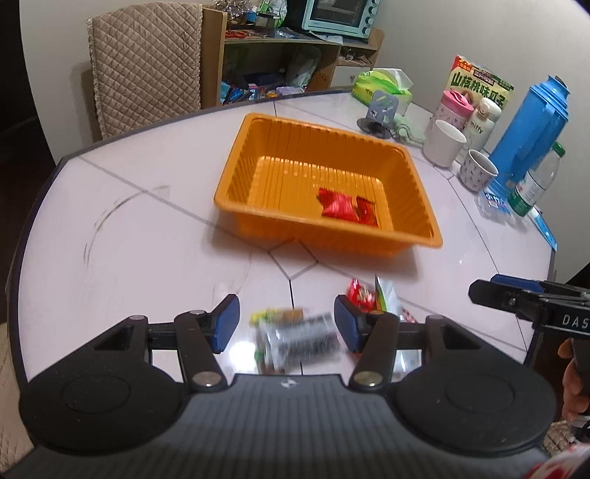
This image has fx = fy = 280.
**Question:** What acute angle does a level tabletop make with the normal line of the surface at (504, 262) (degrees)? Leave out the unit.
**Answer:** 90

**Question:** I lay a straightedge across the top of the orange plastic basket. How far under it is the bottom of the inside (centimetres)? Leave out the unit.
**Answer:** 6.7

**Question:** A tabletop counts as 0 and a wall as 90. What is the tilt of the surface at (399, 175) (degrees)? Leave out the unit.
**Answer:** 78

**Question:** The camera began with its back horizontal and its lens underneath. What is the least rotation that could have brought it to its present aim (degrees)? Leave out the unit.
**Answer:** 38

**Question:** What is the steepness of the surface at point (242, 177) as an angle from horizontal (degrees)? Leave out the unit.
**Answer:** 75

